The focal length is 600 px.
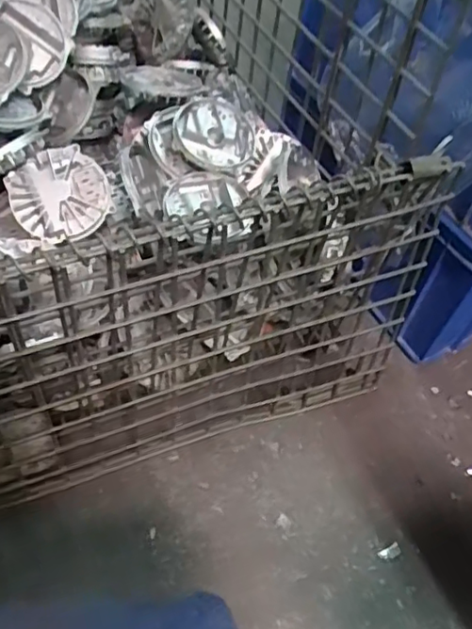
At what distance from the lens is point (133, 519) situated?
85.2 centimetres

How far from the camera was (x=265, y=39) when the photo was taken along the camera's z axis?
85.3cm

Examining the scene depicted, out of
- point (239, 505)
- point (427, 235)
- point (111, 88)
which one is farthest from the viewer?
point (239, 505)

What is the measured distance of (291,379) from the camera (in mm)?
800

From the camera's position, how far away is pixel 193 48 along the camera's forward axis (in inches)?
36.22

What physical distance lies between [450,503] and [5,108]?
825 millimetres

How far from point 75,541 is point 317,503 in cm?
35.3

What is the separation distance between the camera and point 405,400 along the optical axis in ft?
3.258

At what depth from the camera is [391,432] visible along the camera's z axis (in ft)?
3.164

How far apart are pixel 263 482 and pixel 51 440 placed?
13.63 inches

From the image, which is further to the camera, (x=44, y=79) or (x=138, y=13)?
(x=138, y=13)

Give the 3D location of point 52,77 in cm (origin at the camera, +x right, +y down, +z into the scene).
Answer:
(-22.5, -28.9, 74.0)

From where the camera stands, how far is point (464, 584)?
841 millimetres

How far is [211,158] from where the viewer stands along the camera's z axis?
29.43 inches

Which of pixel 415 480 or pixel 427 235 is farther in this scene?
pixel 415 480

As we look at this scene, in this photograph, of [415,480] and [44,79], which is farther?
[415,480]

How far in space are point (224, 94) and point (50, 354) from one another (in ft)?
1.463

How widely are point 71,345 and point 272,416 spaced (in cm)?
31.5

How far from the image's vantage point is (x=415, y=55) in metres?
0.790

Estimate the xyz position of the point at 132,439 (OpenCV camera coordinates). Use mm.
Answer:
(-132, 159, 758)

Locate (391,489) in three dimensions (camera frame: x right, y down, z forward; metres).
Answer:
(0.236, 0.266, 0.918)

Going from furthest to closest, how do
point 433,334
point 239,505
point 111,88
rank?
1. point 433,334
2. point 239,505
3. point 111,88

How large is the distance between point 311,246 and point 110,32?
458mm
